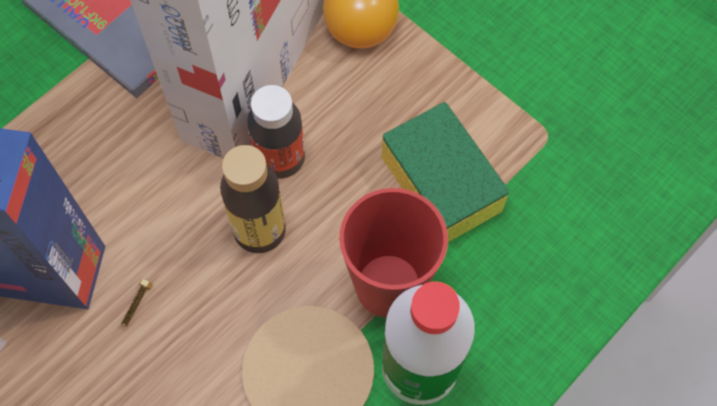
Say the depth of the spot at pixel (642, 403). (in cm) 137 centimeters
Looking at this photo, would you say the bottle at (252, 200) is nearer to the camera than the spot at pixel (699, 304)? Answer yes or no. yes
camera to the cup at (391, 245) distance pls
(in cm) 76 centimeters
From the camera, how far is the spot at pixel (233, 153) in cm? 68 centimeters
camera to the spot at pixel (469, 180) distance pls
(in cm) 76 centimeters
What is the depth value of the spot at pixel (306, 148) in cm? 81 centimeters
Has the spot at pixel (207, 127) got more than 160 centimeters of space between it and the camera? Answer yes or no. no
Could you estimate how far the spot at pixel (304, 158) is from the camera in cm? 81 centimeters
